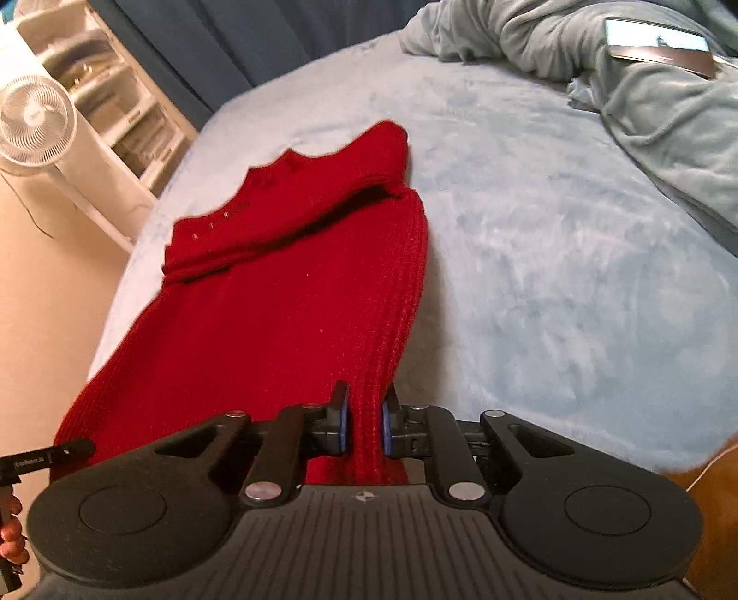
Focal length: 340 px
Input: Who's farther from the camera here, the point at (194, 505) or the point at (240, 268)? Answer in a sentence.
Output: The farther one is the point at (240, 268).
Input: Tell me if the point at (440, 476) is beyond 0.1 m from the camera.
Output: No.
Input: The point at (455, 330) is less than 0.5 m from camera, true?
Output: Yes.
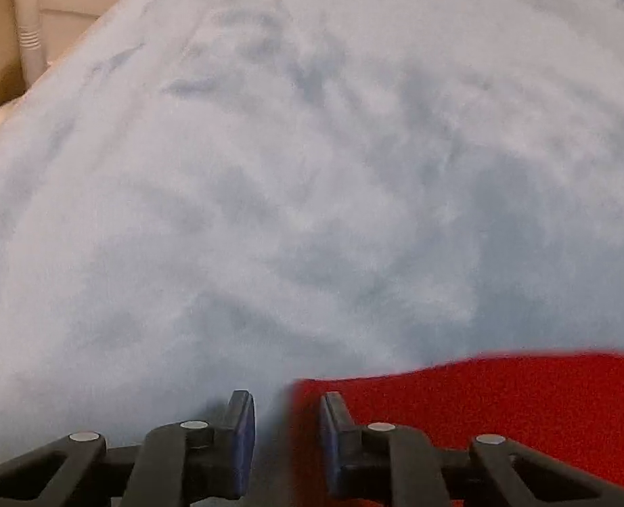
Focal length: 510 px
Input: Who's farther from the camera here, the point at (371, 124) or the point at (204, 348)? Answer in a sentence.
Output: The farther one is the point at (371, 124).
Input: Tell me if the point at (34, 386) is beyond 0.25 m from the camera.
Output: No.
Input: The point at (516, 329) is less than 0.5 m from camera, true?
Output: Yes.
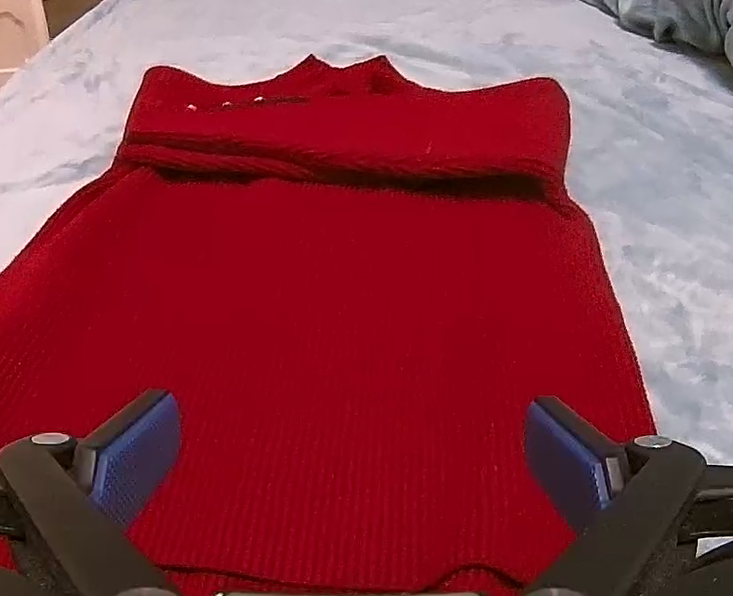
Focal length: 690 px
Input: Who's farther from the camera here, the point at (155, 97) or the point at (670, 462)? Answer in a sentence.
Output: The farther one is the point at (155, 97).
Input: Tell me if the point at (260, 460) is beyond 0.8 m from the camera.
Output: No.
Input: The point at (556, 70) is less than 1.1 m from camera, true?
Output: Yes.
